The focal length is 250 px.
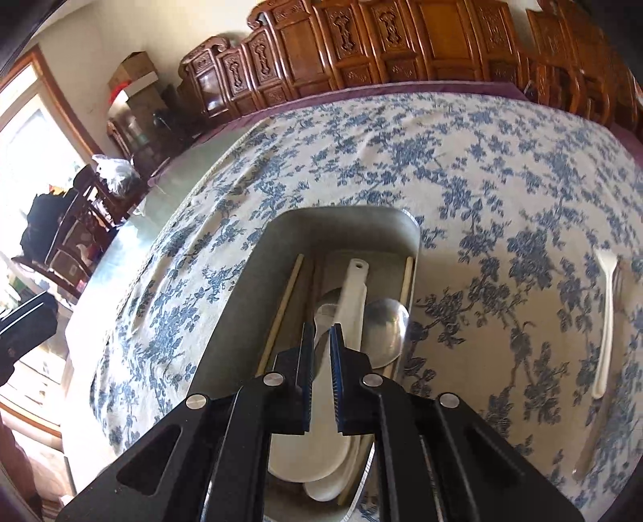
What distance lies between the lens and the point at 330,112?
471 millimetres

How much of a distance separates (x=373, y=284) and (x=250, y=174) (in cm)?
30.6

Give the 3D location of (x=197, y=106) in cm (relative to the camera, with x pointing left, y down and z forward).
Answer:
(87.4, -117.6, 132.1)

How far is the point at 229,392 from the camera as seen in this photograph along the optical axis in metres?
0.164

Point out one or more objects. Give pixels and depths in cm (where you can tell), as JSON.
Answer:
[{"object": "white plastic fork", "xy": [605, 321]}, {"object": "metal spoon", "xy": [386, 329], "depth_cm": 16.3}]

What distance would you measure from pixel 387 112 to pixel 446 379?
1.490ft

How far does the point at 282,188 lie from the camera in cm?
32.8

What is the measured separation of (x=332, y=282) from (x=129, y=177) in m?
1.831

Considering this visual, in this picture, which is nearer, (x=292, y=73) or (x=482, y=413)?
(x=482, y=413)

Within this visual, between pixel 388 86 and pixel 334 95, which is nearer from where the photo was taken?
pixel 388 86

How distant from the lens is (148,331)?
265 mm

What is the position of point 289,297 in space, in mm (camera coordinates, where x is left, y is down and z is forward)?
(27, 23, 217)

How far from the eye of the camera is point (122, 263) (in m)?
0.432

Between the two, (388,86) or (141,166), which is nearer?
(388,86)

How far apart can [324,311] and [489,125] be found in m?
0.392

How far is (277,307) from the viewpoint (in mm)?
212

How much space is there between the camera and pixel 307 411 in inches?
2.71

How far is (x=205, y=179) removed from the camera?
467 mm
